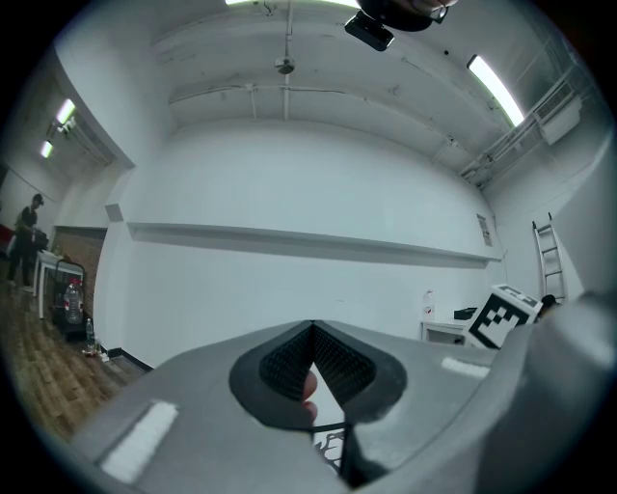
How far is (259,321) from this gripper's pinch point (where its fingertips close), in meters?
1.07

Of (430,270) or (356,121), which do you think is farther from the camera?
(356,121)

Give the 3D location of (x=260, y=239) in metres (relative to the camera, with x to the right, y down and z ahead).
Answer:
(-0.406, -0.058, 1.158)

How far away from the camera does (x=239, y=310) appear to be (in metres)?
0.98

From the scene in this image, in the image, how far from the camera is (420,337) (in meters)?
1.07

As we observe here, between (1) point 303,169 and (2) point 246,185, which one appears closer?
(2) point 246,185

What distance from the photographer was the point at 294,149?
1.29 m

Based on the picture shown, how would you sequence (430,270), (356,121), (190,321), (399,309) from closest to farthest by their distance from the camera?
(190,321) → (399,309) → (430,270) → (356,121)

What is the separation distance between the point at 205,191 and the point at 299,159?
35.26 inches

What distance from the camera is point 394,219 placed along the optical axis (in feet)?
3.98

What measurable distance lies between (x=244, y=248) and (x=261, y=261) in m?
0.19

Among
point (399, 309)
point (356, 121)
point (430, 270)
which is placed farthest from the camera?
point (356, 121)

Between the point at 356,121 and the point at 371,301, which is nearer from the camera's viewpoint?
the point at 371,301

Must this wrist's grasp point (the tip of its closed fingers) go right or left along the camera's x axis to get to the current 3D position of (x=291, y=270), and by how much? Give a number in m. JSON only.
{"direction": "left", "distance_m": 0.153}

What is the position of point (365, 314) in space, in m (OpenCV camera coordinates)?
(0.458, 0.554, 1.091)

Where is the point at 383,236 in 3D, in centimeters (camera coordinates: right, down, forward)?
(61.3, -8.4, 114.4)

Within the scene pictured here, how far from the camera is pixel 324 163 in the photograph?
128.3 cm

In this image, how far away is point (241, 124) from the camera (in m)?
1.33

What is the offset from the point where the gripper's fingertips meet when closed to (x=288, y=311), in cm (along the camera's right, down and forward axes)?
(-16.9, 43.0, 92.1)

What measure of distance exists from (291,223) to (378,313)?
1028 mm

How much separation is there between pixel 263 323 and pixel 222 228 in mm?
795

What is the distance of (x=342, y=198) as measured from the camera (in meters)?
1.19

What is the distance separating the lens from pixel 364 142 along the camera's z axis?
1480 mm

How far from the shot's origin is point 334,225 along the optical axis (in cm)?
111.2

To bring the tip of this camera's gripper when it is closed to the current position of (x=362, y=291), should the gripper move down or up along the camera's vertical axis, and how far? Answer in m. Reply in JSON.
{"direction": "down", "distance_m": 0.321}

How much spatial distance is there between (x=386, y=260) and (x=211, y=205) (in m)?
1.58

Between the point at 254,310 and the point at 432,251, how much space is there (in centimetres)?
175.4
